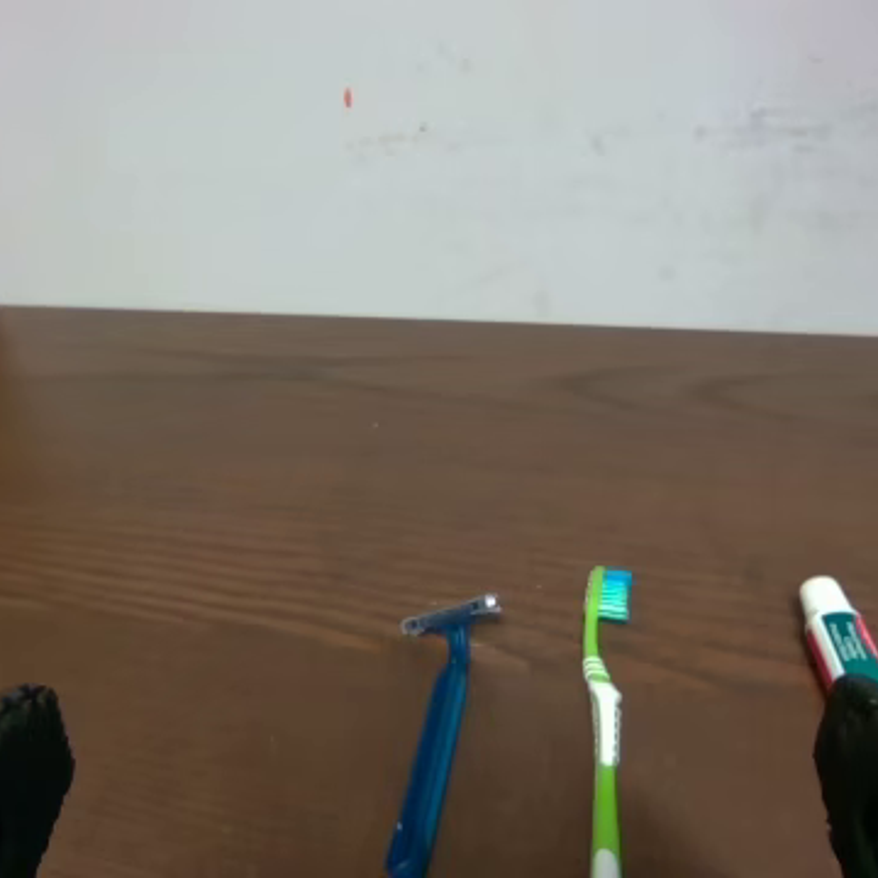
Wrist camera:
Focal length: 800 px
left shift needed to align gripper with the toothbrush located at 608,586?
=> No.
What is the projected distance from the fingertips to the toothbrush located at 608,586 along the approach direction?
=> That'd be 21.3 cm.
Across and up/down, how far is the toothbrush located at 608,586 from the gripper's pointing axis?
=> You'd move 8.2 cm to the right and 13.8 cm down.
